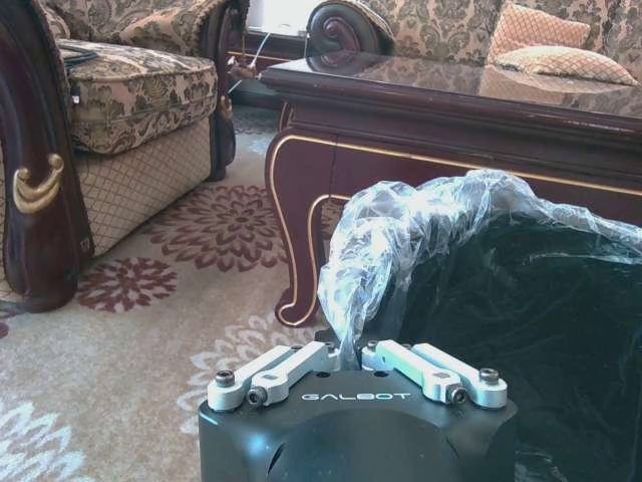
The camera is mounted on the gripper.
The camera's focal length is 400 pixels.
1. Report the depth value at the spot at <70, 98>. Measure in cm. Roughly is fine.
73 cm.
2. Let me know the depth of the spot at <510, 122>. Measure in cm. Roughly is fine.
Maybe 55 cm.
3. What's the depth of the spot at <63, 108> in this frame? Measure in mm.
Somewhere near 718 mm.
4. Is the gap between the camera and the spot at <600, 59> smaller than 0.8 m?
no
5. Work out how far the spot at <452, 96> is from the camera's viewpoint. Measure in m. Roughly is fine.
Depth: 0.54 m.
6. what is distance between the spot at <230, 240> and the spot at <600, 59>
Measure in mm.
Roughly 1589 mm.
